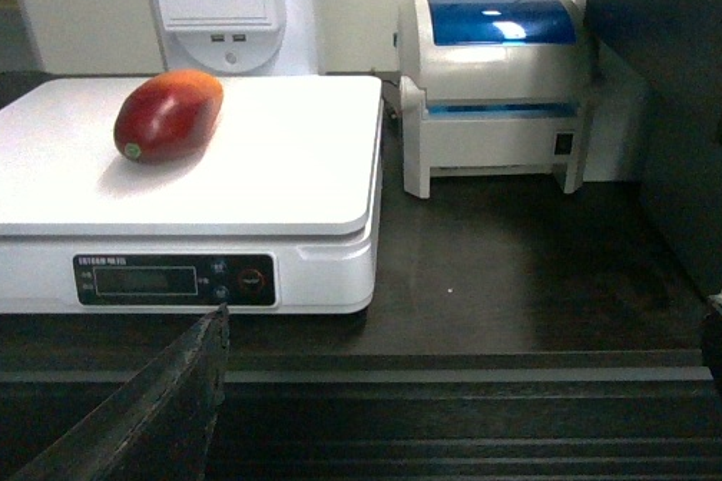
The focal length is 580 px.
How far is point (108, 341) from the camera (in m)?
0.380
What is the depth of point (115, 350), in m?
0.374
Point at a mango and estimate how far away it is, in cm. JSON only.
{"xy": [168, 118], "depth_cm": 39.7}
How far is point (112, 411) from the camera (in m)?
0.075
